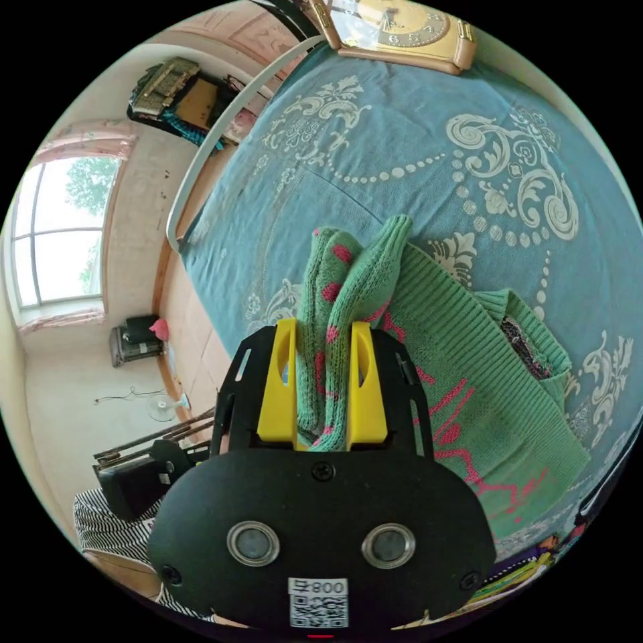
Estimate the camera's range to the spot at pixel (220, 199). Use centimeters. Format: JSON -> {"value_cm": 49}
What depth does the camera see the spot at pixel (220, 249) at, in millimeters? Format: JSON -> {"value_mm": 501}
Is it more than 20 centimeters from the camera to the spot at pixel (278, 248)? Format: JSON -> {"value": true}
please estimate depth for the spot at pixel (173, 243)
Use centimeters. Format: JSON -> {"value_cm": 53}
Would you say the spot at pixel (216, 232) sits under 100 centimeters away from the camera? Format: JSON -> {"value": true}
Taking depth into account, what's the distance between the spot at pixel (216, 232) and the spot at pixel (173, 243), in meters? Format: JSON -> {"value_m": 0.22}
